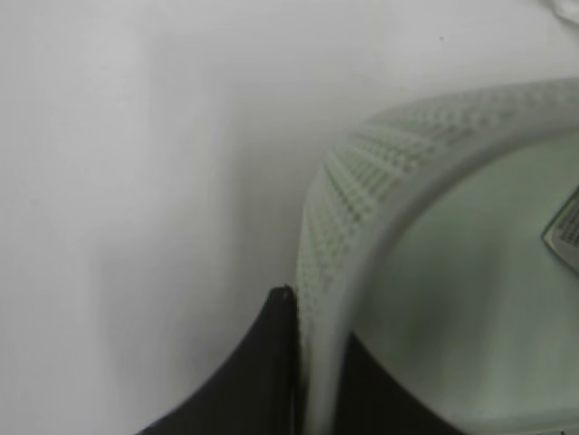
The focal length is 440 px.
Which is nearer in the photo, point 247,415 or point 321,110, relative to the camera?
point 247,415

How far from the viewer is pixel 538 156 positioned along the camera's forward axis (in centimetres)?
15.1

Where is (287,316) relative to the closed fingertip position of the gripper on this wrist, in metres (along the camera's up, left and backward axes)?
(0.006, 0.003, 0.021)

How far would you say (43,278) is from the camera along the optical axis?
16.2cm

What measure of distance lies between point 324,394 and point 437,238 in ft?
0.32

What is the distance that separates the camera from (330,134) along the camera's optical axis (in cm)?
16.1

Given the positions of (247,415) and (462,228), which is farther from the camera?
(462,228)

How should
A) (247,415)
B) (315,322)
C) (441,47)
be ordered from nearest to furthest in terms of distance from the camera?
(247,415), (315,322), (441,47)

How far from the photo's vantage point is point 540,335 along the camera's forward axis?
0.17m

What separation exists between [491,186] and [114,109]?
0.13 meters

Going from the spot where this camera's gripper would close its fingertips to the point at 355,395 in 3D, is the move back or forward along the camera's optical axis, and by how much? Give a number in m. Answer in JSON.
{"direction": "back", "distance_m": 0.049}

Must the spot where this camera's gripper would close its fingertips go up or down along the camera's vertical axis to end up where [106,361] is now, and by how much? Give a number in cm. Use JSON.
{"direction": "down", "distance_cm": 3.0}

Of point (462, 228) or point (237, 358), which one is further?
point (462, 228)

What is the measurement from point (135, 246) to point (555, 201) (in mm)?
150

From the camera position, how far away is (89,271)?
164 mm

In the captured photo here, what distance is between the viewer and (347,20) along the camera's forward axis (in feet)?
0.49

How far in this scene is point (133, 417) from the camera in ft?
0.61

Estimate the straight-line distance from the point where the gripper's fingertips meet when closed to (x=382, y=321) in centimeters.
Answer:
5.2

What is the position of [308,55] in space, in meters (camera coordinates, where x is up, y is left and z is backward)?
(0.050, -0.007, -0.151)

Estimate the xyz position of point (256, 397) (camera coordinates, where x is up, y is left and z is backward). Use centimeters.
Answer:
(-3.1, 0.5, -7.1)

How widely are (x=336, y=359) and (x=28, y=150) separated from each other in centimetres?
12.4

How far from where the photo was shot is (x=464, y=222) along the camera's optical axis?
0.513 ft

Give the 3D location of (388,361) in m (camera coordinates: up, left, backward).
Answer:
(-0.058, -0.036, -0.164)

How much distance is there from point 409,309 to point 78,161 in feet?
0.41

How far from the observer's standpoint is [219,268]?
6.74 inches

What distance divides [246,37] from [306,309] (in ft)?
0.30

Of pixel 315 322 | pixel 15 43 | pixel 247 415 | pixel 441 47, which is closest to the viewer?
pixel 247 415
